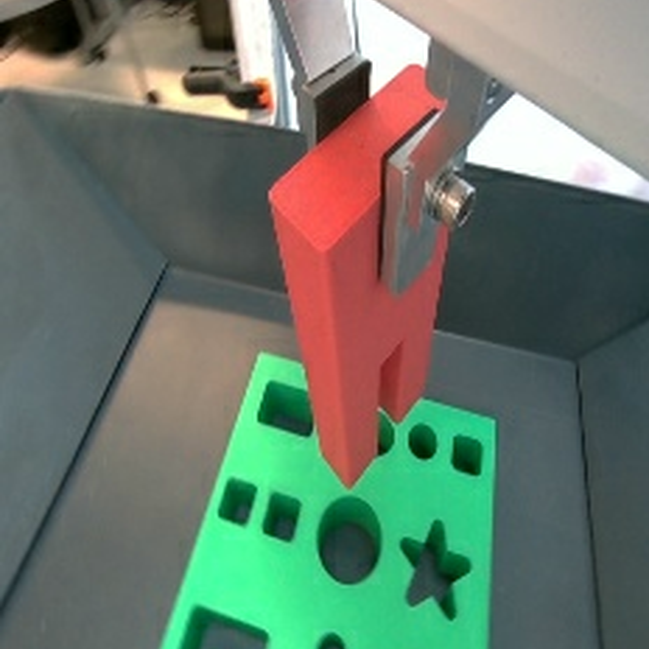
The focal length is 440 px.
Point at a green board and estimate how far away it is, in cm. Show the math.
Location: (292, 569)
Edges: (207, 514), (490, 523)
Size in pixels = √((490 - 207)² + (523 - 514)²) = 283 px
True size ≈ 23.2 cm
Distance from the camera = focal length · true size / size in pixels = 440 · 23.2 / 283 = 36.1 cm
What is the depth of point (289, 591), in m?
0.332
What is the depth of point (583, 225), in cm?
41.4
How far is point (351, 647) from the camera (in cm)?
31.5
